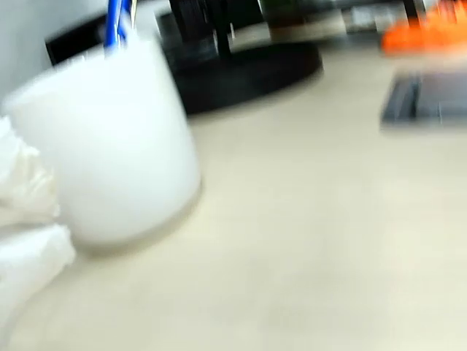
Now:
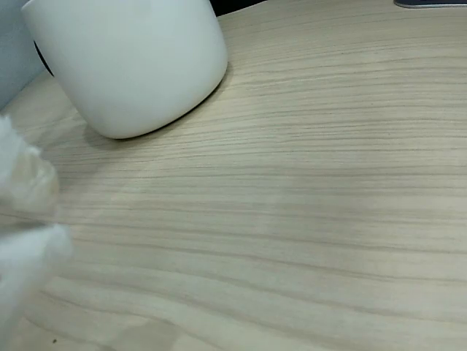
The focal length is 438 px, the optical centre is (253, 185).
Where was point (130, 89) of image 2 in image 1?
[103, 204]
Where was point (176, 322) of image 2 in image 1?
out of view
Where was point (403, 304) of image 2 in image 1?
out of view
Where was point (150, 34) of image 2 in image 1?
[123, 152]
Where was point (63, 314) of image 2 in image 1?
out of view
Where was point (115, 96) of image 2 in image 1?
[88, 209]
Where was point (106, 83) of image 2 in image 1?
[79, 195]
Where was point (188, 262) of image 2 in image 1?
out of view
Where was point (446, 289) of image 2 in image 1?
out of view
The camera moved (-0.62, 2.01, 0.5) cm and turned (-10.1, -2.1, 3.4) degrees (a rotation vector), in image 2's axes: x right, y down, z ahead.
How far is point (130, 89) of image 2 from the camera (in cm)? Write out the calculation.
In image 1: (103, 204)
Lens distortion: too large to triangulate
Depth by eye ≈ 16.7 cm
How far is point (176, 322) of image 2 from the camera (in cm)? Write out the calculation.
In image 1: out of view, so can't triangulate
Depth by eye ≈ 10.5 cm
